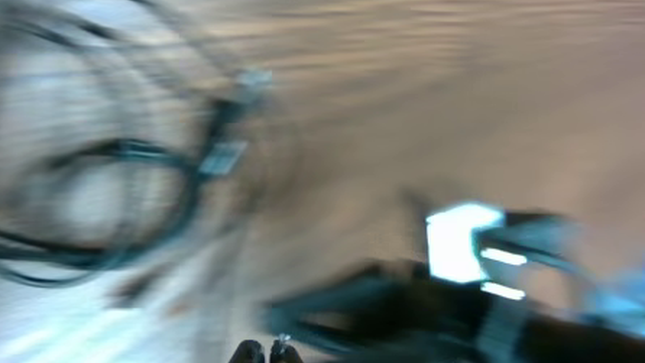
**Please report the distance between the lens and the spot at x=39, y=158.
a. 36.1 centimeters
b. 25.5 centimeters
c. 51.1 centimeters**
b. 25.5 centimeters

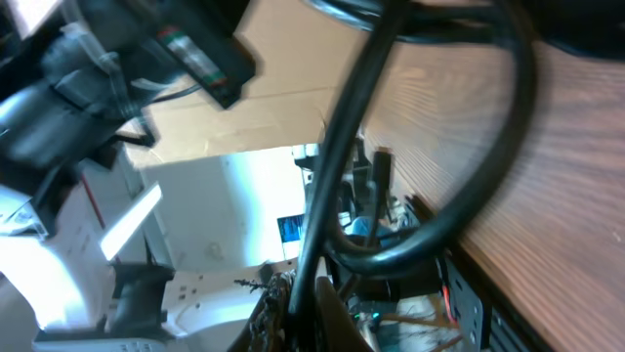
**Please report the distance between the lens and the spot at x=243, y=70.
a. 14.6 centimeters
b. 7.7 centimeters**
a. 14.6 centimeters

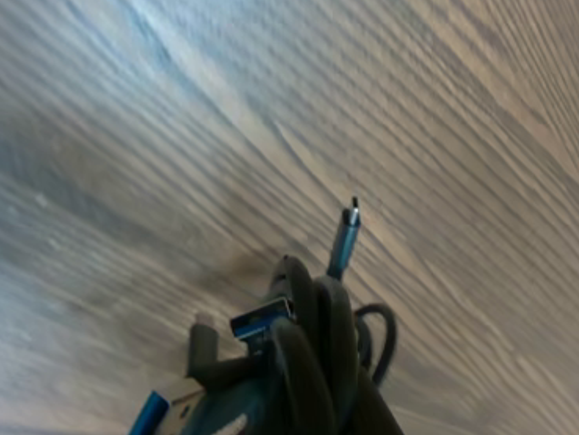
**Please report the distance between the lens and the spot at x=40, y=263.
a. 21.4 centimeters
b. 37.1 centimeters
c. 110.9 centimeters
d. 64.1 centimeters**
a. 21.4 centimeters

